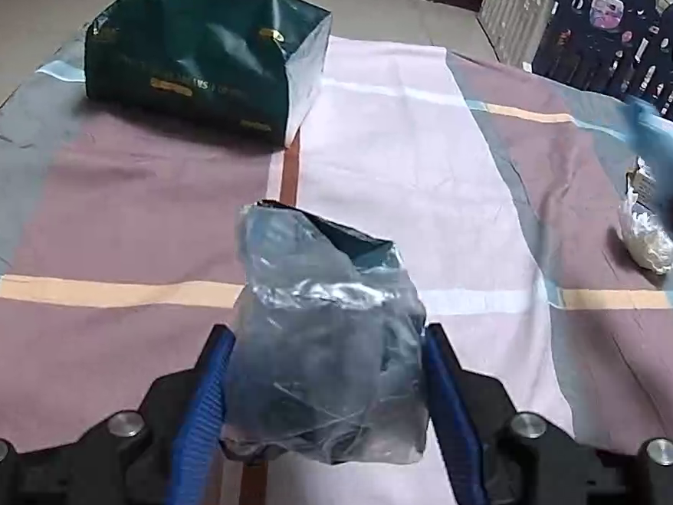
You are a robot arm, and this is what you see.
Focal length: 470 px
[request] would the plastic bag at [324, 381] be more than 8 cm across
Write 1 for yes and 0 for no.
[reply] 0
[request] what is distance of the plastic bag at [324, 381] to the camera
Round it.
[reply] about 10 cm
